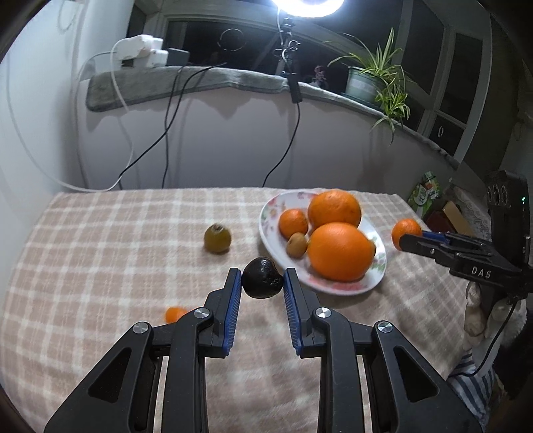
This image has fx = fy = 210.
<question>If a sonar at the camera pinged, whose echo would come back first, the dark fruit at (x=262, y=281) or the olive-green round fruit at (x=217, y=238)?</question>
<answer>the dark fruit</answer>
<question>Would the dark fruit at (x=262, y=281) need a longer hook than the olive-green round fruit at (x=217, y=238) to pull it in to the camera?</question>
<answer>no</answer>
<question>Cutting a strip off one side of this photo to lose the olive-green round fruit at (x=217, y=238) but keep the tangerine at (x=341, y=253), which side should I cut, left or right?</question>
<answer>left</answer>
